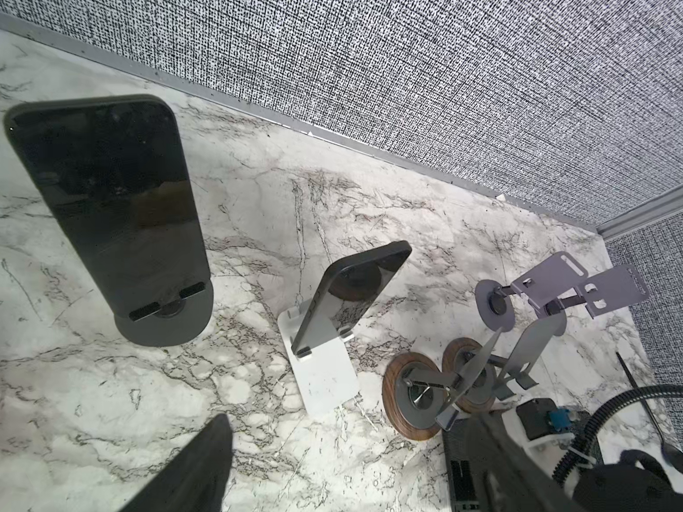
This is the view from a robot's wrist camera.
The camera is separated from the spot at pixel <631, 332> by 61 cm.
distance from the spot at pixel <456, 9> to the spot at pixel <64, 405> is roughly 55 cm
Between the spot at pixel <430, 137> and the spot at pixel <456, 9>, the one that comes first in depth is the spot at pixel <456, 9>.
Measured from the camera, the spot at pixel <221, 221> is 35 cm away.
By my estimate, the spot at pixel <391, 361> is 37 cm from the camera.
The spot at pixel <595, 43> has a depth from the camera of 40 cm.
The spot at pixel <64, 405> sits 24 cm from the camera.
The direct distance between the spot at pixel <595, 43> and the spot at pixel <391, 361> works out to 48 cm.
